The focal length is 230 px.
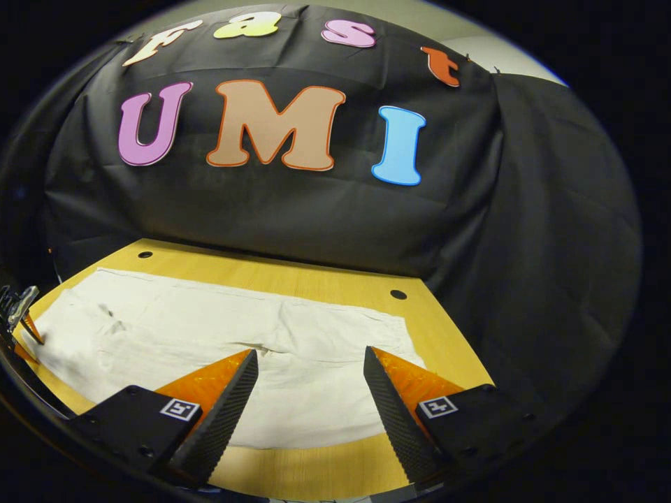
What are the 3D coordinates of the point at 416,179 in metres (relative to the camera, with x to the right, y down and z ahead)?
(0.246, -0.240, 0.611)

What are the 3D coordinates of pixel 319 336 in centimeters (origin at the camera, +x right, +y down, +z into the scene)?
(-2.6, 18.0, 39.4)

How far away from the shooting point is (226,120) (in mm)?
420

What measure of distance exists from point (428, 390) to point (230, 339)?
338 mm

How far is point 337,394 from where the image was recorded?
0.883ft

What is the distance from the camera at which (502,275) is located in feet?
2.095

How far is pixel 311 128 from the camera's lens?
497 millimetres

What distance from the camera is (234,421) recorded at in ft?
0.248

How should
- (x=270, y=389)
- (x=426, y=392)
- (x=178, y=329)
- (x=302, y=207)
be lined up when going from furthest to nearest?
(x=302, y=207), (x=178, y=329), (x=270, y=389), (x=426, y=392)

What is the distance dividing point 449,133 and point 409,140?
0.579 feet

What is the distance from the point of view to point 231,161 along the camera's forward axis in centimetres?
47.9

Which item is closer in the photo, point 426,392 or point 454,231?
point 426,392

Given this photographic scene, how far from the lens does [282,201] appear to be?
1.874ft

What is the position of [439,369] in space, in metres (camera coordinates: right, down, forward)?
(0.213, 0.257, 0.354)

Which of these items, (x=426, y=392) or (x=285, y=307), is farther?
(x=285, y=307)

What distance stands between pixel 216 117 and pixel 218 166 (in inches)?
6.16

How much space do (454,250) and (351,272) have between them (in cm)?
38.7

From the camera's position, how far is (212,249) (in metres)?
0.645

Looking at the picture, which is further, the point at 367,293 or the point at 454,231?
the point at 454,231

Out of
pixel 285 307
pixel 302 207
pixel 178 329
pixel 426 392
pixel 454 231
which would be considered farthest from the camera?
pixel 454 231

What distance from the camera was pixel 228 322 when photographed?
361 mm

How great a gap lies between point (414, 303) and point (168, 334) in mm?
593

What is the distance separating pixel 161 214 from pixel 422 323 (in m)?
0.786
